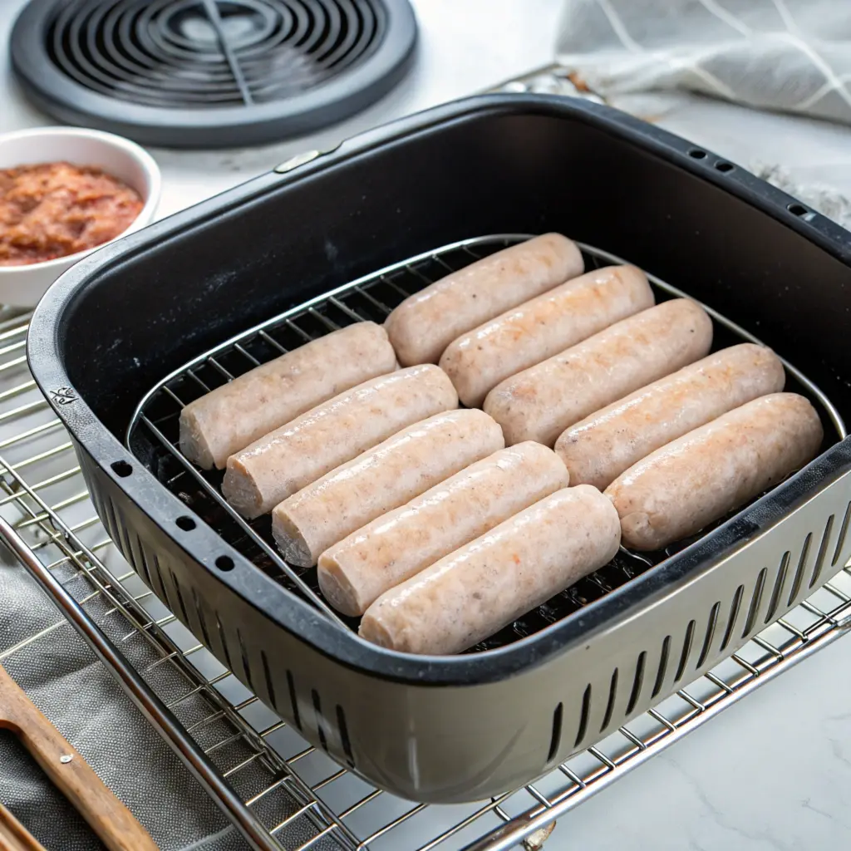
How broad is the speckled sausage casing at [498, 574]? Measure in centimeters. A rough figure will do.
3 cm
